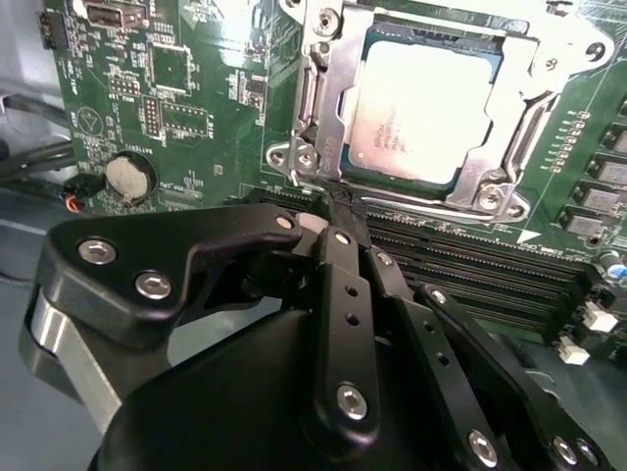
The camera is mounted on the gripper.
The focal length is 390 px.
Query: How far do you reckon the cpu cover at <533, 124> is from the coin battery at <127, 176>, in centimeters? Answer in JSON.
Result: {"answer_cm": 15.9}
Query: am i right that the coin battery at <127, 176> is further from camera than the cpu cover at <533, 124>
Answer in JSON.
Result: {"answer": true}
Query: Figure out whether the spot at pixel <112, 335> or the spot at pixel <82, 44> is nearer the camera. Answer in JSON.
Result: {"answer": "spot at pixel <112, 335>"}
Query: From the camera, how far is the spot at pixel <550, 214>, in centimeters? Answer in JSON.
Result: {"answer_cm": 14.4}
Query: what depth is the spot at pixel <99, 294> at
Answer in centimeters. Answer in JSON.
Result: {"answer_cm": 6.5}
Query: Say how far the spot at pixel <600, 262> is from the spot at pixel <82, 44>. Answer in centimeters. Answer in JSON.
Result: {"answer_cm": 21.7}
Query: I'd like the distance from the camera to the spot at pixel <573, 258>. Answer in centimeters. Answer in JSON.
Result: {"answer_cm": 15.2}
